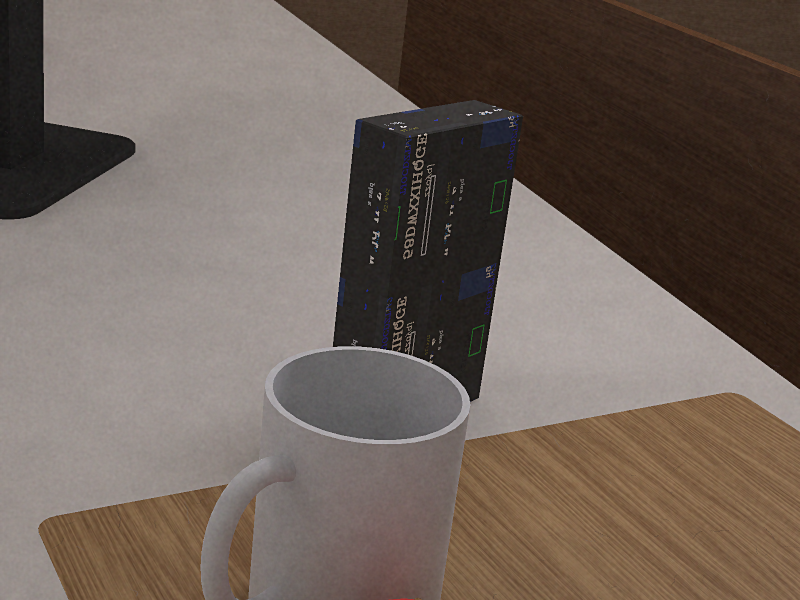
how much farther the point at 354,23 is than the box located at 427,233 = 337.8 cm
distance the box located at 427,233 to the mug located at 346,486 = 20.1 cm
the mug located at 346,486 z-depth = 43.4 cm
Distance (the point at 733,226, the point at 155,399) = 72.0 cm
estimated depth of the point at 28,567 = 50.8 cm
